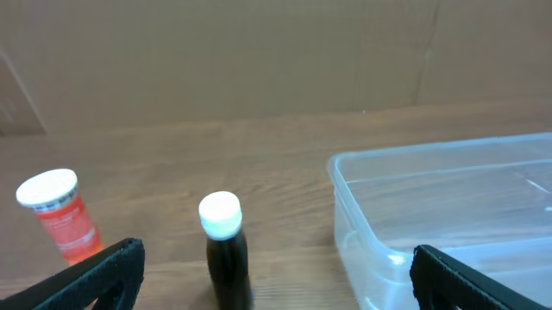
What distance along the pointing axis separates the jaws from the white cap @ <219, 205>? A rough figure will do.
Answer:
The white cap @ <219, 205> is 9 centimeters ahead.
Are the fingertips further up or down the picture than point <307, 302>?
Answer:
In the picture, the fingertips appear further up.
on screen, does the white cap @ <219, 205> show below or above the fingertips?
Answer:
In the camera image, the white cap @ <219, 205> is above the fingertips.
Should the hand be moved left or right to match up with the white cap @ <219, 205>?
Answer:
The white cap @ <219, 205>? left.
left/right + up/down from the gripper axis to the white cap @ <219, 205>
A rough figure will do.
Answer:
Go 4 centimeters to the left and 4 centimeters down.
